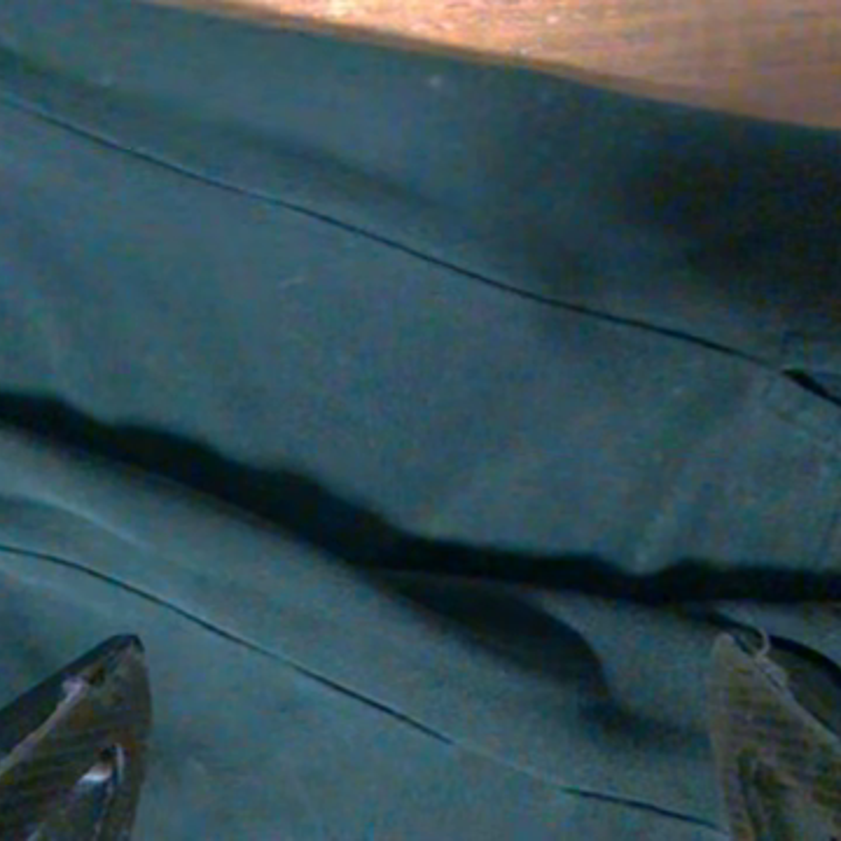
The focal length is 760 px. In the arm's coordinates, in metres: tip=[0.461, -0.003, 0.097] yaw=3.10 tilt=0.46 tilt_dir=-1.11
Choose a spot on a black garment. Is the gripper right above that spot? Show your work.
Black garment: at (400, 374)
Going straight down, the gripper lands at: (516, 539)
Error right in the picture ≈ -0.032 m
Error up in the picture ≈ 0.043 m
Picture right, in the arm's axes = (cos(yaw), sin(yaw)) = (cos(3.10), sin(3.10)) = (-0.999, 0.042)
Picture up, in the arm's axes = (-sin(yaw), cos(yaw)) = (-0.042, -0.999)
Move = error right × picture right + error up × picture up = -0.032 × (-0.999, 0.042) + 0.043 × (-0.042, -0.999) = (0.030, -0.044) m
Goal = tip + move = (0.461, -0.003) + (0.030, -0.044) = (0.491, -0.047) m
Distance to move = √(0.030² + (-0.044)²) = 0.053 m
Lined up (within 0.02 m)? 0.053 ≥ 0.02, so no
